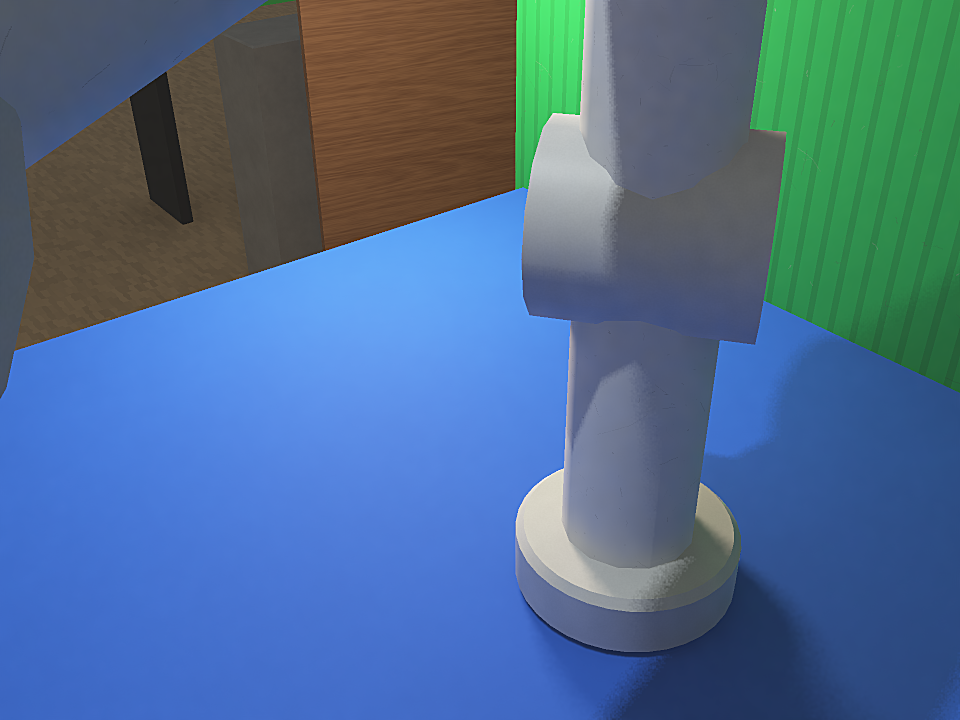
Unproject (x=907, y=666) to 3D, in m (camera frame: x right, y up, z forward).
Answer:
(0.201, -0.144, 0.467)

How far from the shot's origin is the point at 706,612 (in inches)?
18.55

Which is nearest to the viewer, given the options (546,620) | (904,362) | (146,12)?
(146,12)

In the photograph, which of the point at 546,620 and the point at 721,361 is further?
the point at 721,361

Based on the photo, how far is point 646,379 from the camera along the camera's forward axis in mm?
416

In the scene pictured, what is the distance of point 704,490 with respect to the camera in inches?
20.56

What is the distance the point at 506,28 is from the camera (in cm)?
130.5

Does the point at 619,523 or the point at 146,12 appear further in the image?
the point at 619,523

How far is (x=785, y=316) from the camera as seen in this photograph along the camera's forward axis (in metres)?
0.744

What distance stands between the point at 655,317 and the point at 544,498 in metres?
0.157

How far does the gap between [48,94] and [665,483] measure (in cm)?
35.3

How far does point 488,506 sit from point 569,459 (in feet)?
0.356

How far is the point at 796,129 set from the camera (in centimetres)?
68.9

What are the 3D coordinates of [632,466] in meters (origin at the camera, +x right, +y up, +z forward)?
(0.068, -0.047, 0.442)

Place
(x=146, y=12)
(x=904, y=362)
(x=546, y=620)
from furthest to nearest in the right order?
(x=904, y=362) > (x=546, y=620) > (x=146, y=12)

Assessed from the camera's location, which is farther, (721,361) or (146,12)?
(721,361)

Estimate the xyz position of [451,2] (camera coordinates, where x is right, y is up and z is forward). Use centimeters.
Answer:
(-3.6, 45.2, 125.5)

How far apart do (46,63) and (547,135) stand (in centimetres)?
27.4

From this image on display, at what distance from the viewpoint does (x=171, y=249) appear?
9.152ft

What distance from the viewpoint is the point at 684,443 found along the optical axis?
1.443ft

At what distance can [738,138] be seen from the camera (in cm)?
37.2

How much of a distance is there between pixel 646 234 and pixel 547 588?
0.620 feet

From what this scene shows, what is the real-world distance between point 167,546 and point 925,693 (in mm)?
388
